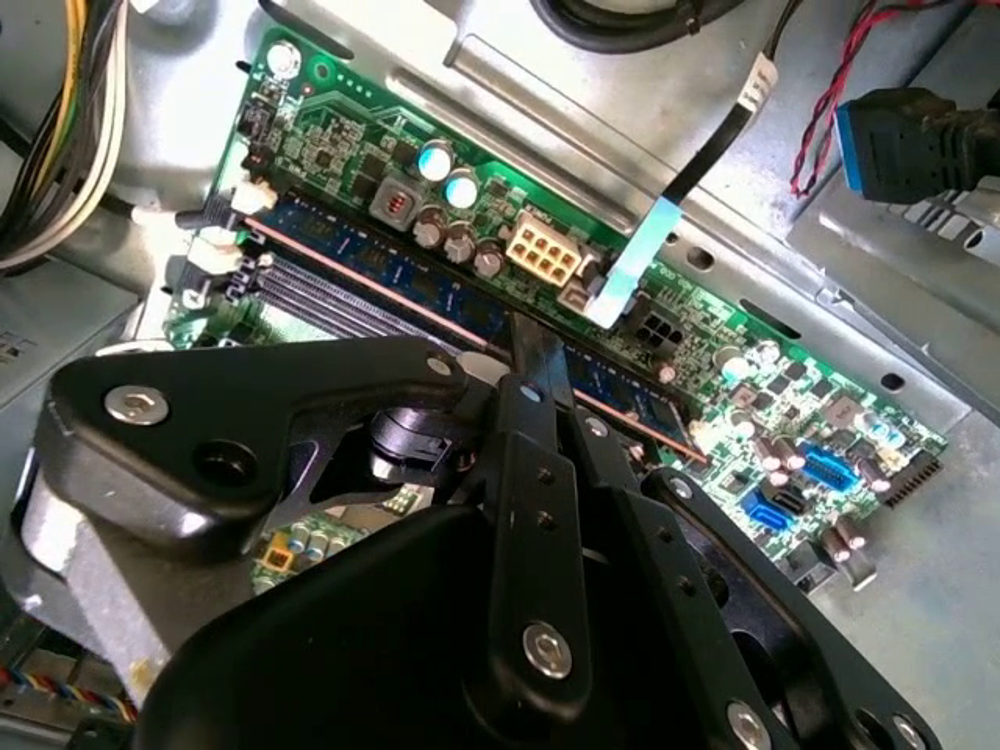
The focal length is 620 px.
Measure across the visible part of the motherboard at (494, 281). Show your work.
Physical size ≈ 24.0 cm
Edge pixels: (218, 183), (944, 441)
Size in the image = √((944 − 218)² + (441 − 183)²) = 770 px
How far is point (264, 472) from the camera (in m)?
0.070
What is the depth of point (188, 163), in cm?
17.2
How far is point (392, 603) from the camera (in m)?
0.068
